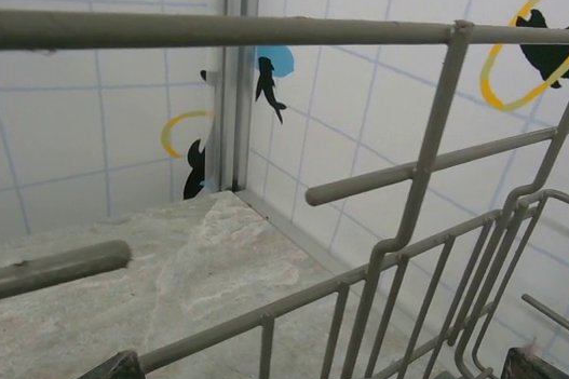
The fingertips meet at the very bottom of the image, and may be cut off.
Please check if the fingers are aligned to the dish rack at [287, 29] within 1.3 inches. No
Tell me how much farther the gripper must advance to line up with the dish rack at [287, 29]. Approx. 13 millimeters
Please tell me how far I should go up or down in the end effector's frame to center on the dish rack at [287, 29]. Up 70 millimeters
